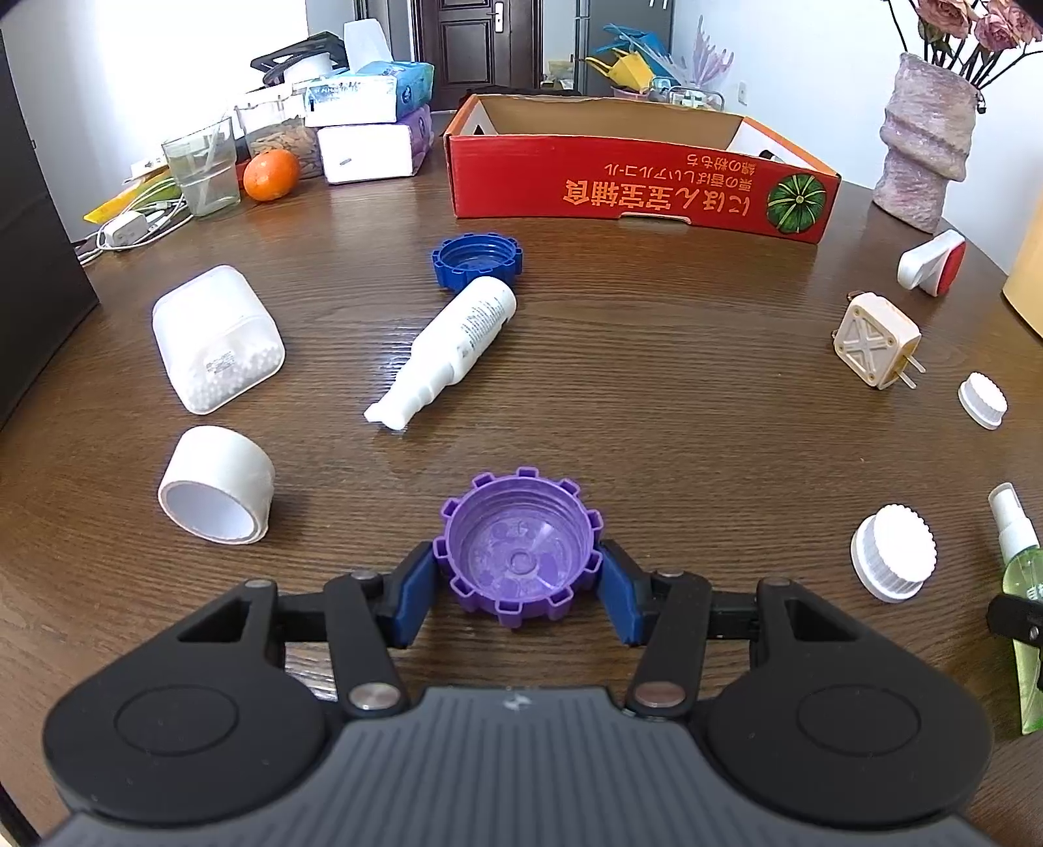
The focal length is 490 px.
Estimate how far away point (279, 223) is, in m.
0.390
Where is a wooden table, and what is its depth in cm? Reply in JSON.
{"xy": [653, 392], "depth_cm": 23.0}
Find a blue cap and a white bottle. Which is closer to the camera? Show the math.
Blue cap: pixel (479, 262), depth ~ 29.2 cm
White bottle: pixel (451, 352), depth ~ 21.4 cm
Compare the depths: 21.4 < 29.2
Closer: white bottle
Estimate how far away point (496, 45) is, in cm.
340.7
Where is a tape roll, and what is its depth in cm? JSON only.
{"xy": [215, 485], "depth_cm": 14.5}
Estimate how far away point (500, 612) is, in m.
0.137
